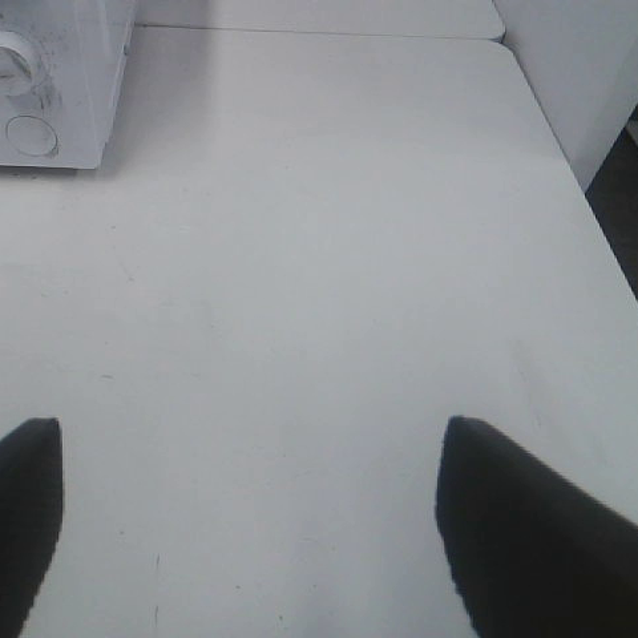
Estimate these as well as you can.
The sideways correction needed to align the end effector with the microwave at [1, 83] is sixteen centimetres to the left.
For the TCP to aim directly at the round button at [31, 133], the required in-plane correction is fifteen centimetres to the left and one centimetre up.
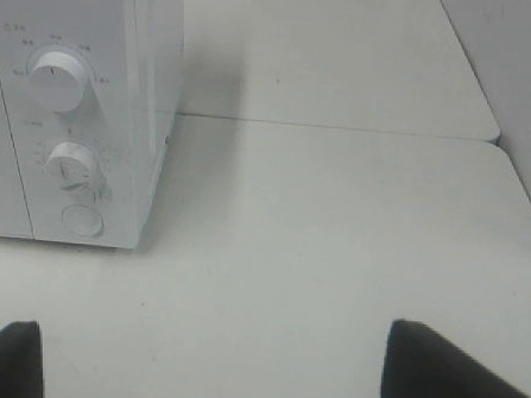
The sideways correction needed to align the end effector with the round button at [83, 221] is ten centimetres to the left.
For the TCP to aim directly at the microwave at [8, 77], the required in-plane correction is fourteen centimetres to the left and one centimetre up.
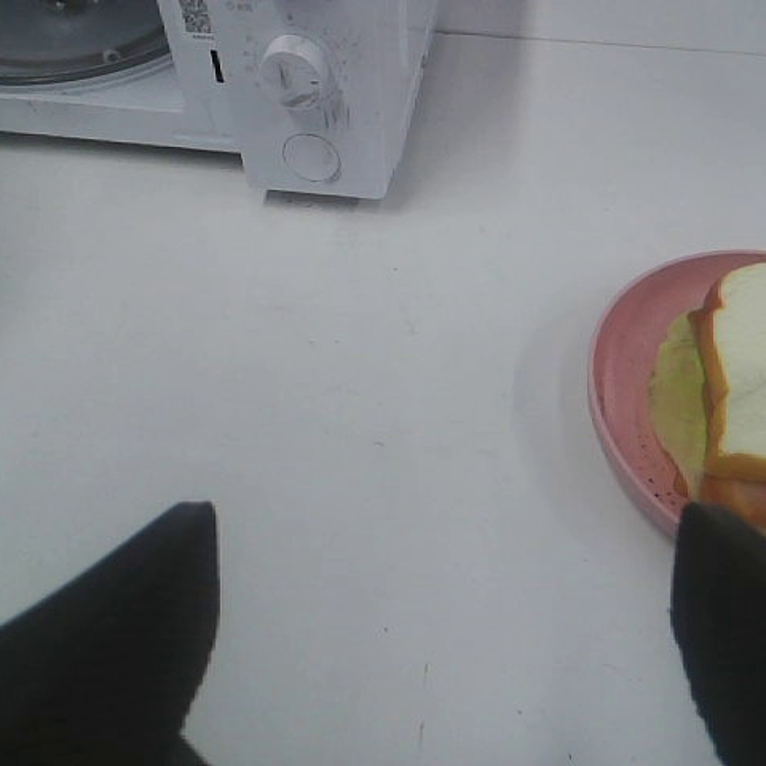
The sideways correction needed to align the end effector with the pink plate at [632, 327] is eleven centimetres to the right.
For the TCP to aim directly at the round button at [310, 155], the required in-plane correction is eight centimetres to the left and one centimetre up.
